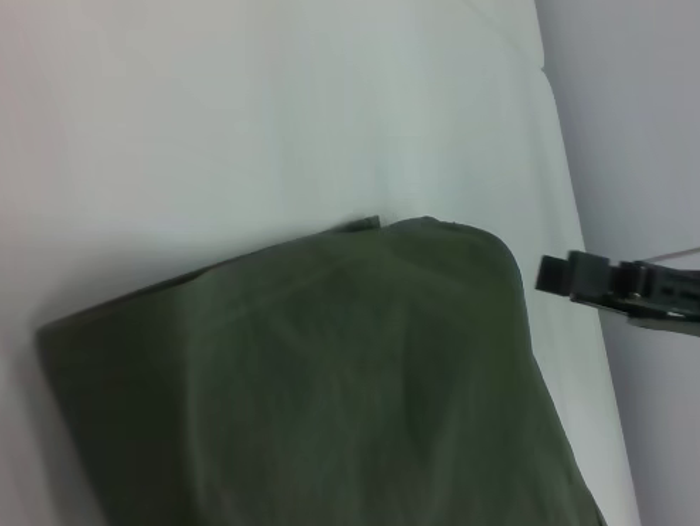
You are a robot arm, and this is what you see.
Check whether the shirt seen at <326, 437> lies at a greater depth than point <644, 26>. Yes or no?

no

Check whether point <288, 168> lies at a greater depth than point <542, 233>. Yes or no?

no

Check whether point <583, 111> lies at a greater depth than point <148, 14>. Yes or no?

yes

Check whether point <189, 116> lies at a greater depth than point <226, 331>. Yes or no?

yes

